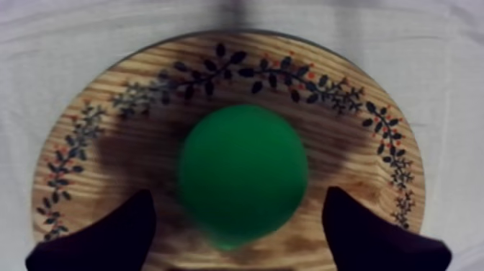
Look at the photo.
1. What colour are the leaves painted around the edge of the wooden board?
Dark, almost black
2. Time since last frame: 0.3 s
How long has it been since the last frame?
0.3 s
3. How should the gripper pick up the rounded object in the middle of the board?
Close the jaws gently around its opposite sides so it doesn't roll away or get squashed.
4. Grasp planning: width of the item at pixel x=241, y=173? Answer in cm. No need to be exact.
About 6 cm.
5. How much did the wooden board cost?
Can't tell from the photo
